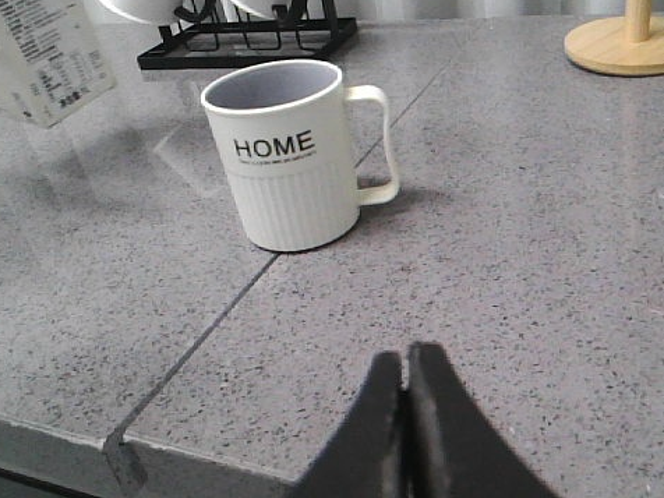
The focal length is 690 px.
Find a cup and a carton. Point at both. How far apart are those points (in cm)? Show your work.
Cup: at (276, 117), depth ≈ 37.2 cm
Carton: at (35, 66), depth ≈ 49.8 cm
Difference across the image ≈ 20.3 cm
Depth difference = 49.8 − 37.2 = 12.6 cm
Straight-line distance = √(difference across the image² + depth difference²) = √(20.3² + 12.6²) = 23.9 cm
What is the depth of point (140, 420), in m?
0.320
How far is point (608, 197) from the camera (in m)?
0.434
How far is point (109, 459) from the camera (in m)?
0.312
